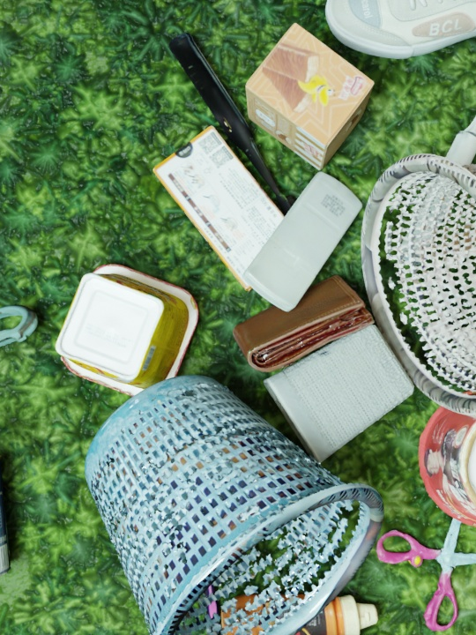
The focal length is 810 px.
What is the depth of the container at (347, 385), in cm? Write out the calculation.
Edge pixels: (288, 423), (393, 353)
Real size across the view ≈ 11.9 cm
Size in pixels = √((393 − 288)² + (423 − 353)²) = 126 px
Depth = focal length × real size / size in pixels = 810 × 11.9 / 126 = 76.5 cm
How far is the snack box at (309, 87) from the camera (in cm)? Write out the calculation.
Edge pixels: (262, 62), (352, 130)
Real size across the view ≈ 10.9 cm
Size in pixels = √((352 − 262)² + (130 − 62)²) = 113 px
Depth = focal length × real size / size in pixels = 810 × 10.9 / 113 = 78.1 cm
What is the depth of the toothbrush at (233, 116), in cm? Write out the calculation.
Edge pixels: (176, 35), (287, 210)
Real size across the view ≈ 20.8 cm
Size in pixels = √((287 − 176)² + (210 − 35)²) = 207 px
Depth = focal length × real size / size in pixels = 810 × 20.8 / 207 = 81.4 cm
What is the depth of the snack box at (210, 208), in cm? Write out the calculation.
Edge pixels: (154, 166), (250, 288)
Real size across the view ≈ 15.5 cm
Size in pixels = √((250 − 154)² + (288 − 166)²) = 155 px
Depth = focal length × real size / size in pixels = 810 × 15.5 / 155 = 81.0 cm
